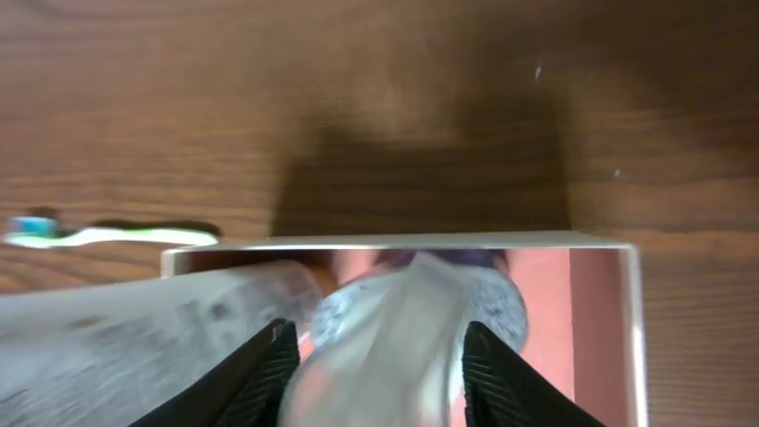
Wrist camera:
(1) How far forward along the tool axis does the toothbrush sit relative to the gripper's fingertips? (in mm) Roughly is fine. Digits only.
Solution: 195
(2) The toothbrush, relative to the gripper: left side or right side?
Solution: left
